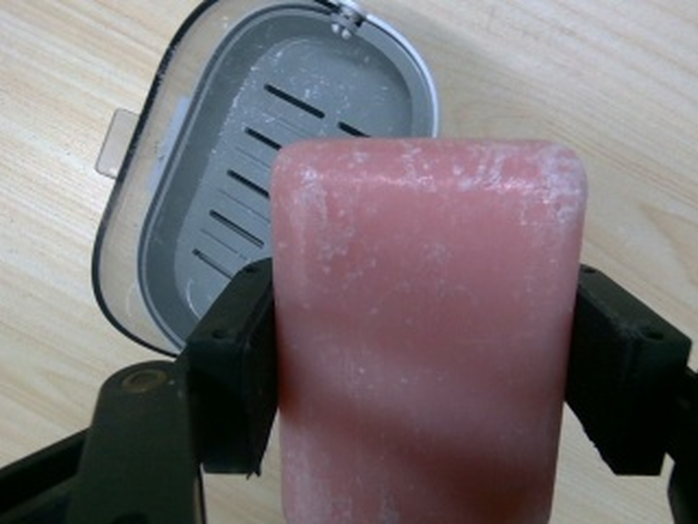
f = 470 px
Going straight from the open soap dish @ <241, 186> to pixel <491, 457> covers 12.8 cm.
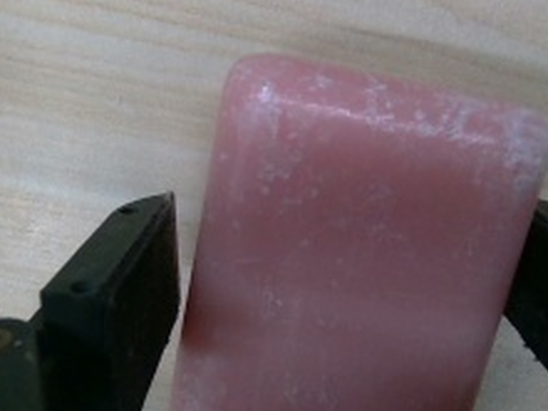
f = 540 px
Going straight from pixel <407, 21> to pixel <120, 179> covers 6.9 cm.
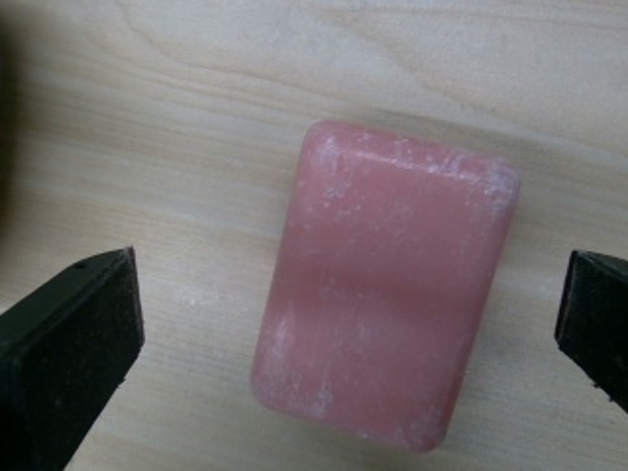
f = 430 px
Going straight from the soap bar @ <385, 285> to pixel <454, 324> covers 1.8 cm.
